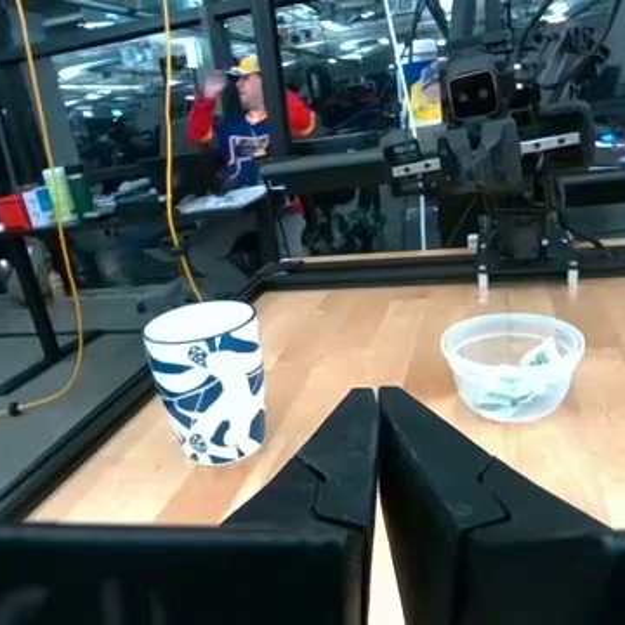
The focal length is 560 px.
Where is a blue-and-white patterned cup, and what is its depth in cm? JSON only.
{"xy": [198, 337], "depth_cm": 38.2}
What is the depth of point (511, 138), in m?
0.50
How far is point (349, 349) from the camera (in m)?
0.60
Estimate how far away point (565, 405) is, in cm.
43.9
